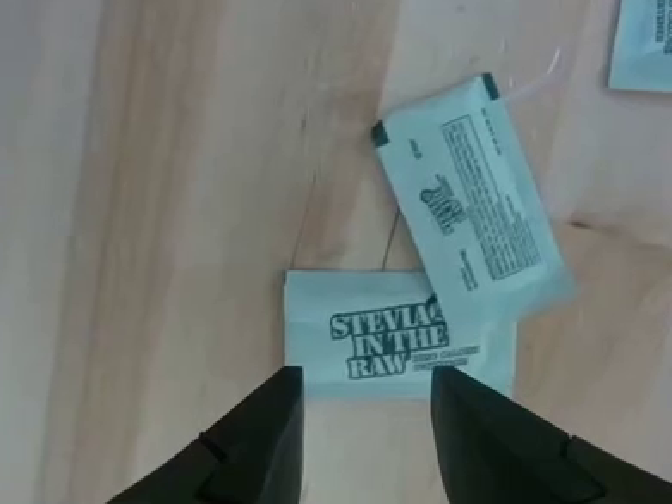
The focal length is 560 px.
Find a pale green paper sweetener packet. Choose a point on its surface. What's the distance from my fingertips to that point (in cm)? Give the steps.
Where the fingertips would meet: at (378, 401), depth: about 10.9 cm
Pale green paper sweetener packet: at (451, 152), depth: about 14.7 cm
Ahead = object depth - fingertip depth = 14.7 - 10.9 = 3.8 cm
Right of the fingertips: about 2.3 cm
Down from the fingertips: about -5.9 cm
Straight-line distance = sqrt(ahead^2 + right^2 + down^2) = sqrt(3.8^2 + 2.3^2 + (-5.9)^2) = 7.4 cm
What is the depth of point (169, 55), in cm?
14.7
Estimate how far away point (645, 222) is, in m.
0.148
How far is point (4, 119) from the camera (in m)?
0.150
